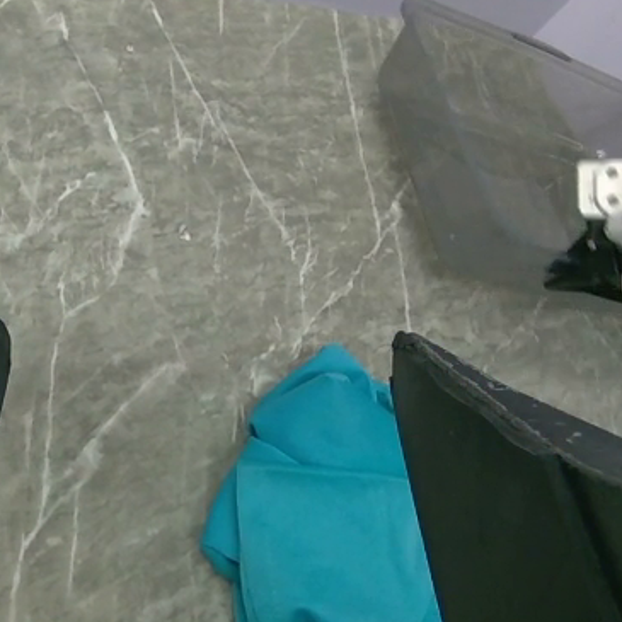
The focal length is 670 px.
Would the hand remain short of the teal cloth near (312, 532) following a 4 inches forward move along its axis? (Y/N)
N.
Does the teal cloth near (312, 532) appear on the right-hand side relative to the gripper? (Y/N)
Y.
